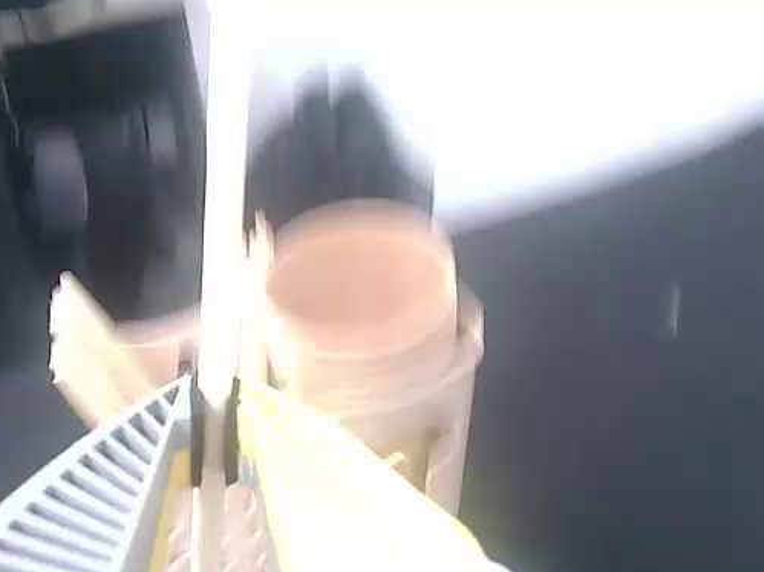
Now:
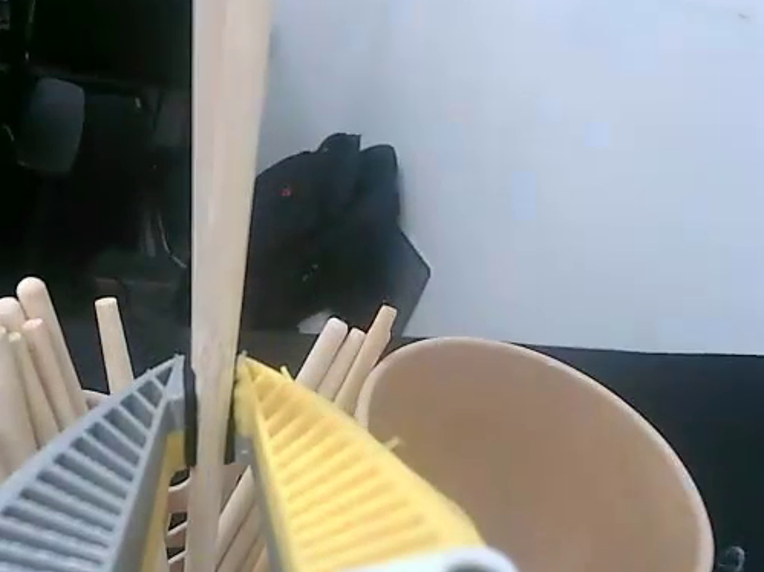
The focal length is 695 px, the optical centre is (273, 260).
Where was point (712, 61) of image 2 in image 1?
out of view
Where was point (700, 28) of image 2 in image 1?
out of view
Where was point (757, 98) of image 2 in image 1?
out of view
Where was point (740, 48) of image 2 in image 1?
out of view
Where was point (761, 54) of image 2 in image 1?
out of view
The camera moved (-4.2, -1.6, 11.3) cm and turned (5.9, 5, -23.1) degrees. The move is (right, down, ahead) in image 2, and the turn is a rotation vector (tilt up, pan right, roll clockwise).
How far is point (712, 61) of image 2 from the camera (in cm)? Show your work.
In image 1: out of view, so can't triangulate
Depth ≈ 70.6 cm
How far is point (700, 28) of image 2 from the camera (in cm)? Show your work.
In image 1: out of view, so can't triangulate
Depth ≈ 71.7 cm
